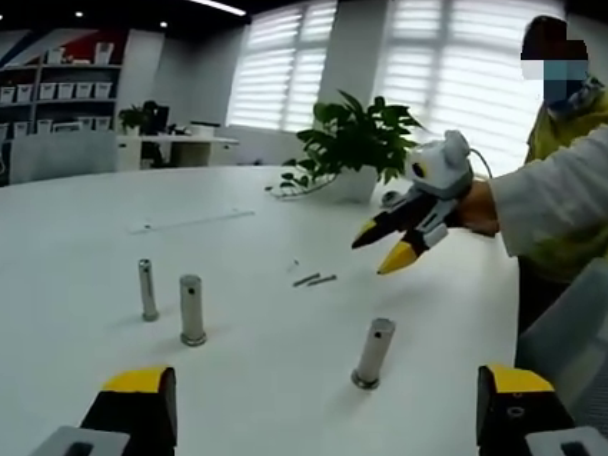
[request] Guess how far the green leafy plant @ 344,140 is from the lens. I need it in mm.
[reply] 884
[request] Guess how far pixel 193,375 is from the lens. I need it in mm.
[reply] 216
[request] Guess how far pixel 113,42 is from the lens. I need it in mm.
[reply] 3607
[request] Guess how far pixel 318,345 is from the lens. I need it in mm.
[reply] 282
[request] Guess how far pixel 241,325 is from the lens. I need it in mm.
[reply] 296
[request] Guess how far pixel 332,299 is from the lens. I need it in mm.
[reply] 374
